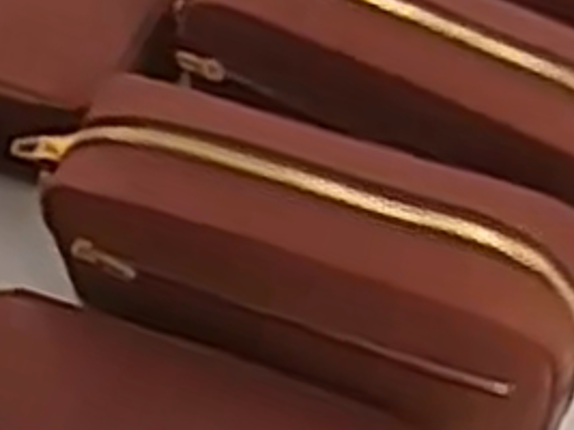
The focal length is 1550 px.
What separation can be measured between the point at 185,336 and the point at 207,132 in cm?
7.7

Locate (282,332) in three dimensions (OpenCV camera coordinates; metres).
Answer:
(-0.002, 0.040, 0.538)

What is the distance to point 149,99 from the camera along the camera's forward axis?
0.537 meters

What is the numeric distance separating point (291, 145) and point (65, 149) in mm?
86

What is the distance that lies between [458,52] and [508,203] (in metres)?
0.069

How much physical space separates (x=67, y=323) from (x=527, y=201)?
0.170 meters

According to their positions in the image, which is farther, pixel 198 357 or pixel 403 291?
pixel 198 357

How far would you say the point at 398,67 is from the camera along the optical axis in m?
0.548

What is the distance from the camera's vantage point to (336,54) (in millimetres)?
557

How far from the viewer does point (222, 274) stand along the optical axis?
52.7 cm

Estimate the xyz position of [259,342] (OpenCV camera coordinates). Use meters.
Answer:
(-0.010, 0.044, 0.546)

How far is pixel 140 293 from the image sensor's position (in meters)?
0.548

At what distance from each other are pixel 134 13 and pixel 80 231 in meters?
0.136

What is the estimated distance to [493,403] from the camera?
1.715ft

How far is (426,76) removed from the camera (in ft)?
1.787

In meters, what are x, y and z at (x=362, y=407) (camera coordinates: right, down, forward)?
(0.026, 0.066, 0.544)

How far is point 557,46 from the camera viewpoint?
0.543 metres

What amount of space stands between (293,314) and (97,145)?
89mm

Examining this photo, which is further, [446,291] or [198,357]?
[198,357]

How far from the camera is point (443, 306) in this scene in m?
0.496

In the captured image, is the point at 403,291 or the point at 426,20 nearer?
the point at 403,291
